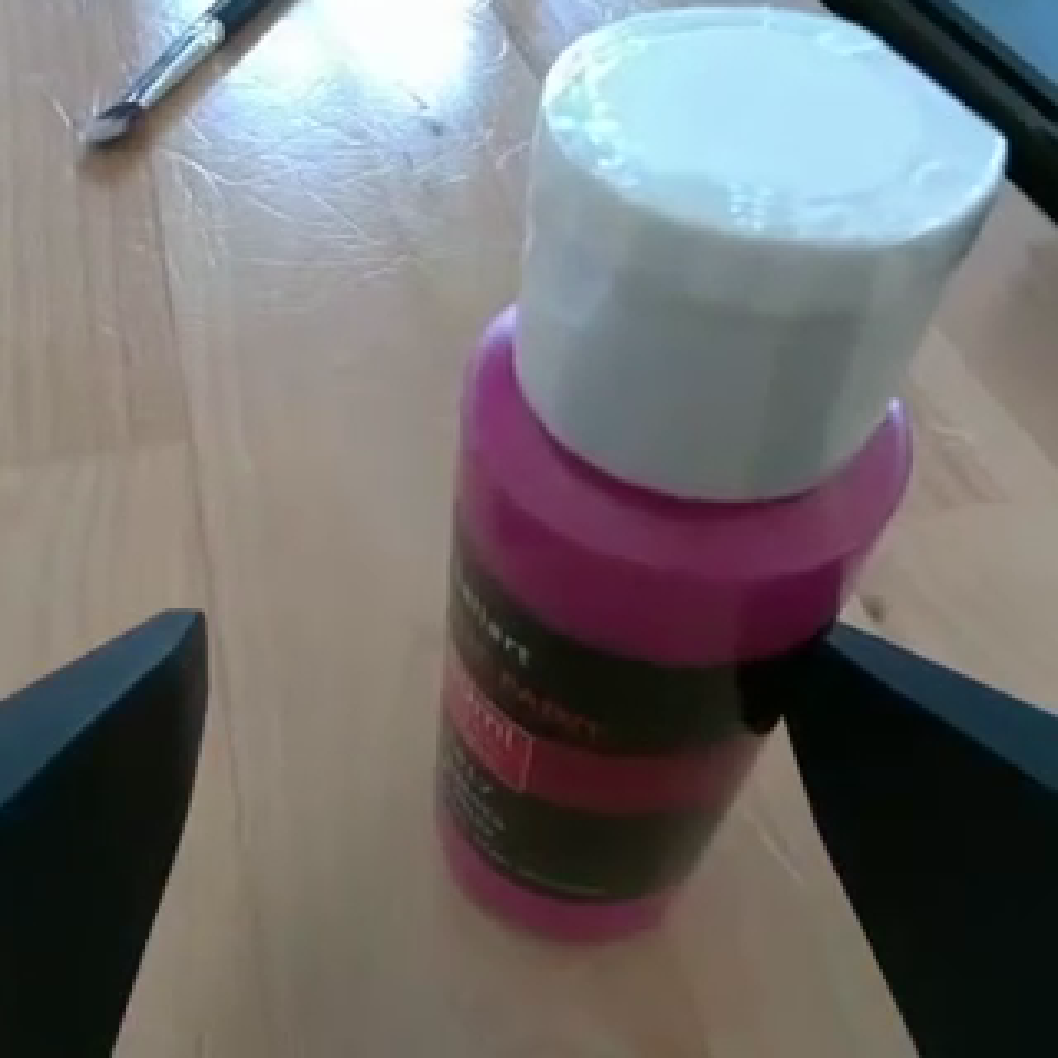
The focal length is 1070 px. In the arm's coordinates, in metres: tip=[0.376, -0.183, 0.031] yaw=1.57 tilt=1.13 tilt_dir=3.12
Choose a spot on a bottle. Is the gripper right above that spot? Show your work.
Bottle: at (682, 464)
Where the gripper would land: (492, 660)
Error right in the picture ≈ 0.007 m
Error up in the picture ≈ -0.014 m (as if seen from straight overhead; perspective puts the point's pixel above the landing spot)
Picture right, in the arm's axes = (cos(yaw), sin(yaw)) = (cos(1.57), sin(1.57)) = (0.001, 1.000)
Picture up, in the arm's axes = (-sin(yaw), cos(yaw)) = (-1.000, 0.001)
Move = error right * picture right + error up * picture up = 0.007 * (0.001, 1.000) + (-0.014) * (-1.000, 0.001) = (0.014, 0.007) m
Target = tip + move = (0.376, -0.183) + (0.014, 0.007) = (0.390, -0.176) m
Distance to move = sqrt(0.014^2 + 0.007^2) = 0.016 m
Lined up (within 0.02 m)? 0.016 < 0.02, so yes
